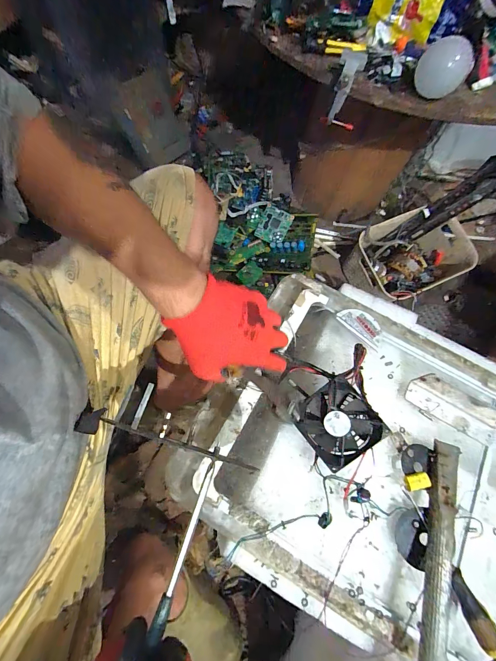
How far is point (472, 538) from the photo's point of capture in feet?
1.310

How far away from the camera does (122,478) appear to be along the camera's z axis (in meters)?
0.638

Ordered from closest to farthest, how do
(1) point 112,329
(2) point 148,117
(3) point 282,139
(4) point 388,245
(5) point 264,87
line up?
(1) point 112,329, (4) point 388,245, (2) point 148,117, (5) point 264,87, (3) point 282,139

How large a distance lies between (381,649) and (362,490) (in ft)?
0.541

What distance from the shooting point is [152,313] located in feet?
1.325

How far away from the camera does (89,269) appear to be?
365mm

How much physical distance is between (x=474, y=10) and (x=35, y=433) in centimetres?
78.6

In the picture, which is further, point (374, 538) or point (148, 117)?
point (148, 117)

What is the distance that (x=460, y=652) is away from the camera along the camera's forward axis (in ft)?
1.166

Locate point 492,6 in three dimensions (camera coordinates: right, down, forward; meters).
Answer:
(0.354, -0.474, 0.447)

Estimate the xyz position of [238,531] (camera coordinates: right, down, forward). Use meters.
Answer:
(-0.014, 0.257, 0.379)

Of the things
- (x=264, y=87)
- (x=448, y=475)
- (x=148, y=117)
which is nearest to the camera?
(x=448, y=475)

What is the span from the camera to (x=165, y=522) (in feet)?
1.999

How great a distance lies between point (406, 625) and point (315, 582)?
0.382ft

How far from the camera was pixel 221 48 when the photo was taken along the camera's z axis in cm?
95.3

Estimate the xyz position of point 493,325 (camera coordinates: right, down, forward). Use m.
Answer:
(0.779, -0.018, 0.982)

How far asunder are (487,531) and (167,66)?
1708 mm

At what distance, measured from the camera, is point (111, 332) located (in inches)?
14.26

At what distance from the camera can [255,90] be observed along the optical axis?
103.9 centimetres

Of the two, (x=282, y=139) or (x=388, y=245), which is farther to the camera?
(x=282, y=139)

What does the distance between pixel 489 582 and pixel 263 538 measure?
0.288 m

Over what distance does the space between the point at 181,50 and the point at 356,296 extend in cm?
121.2
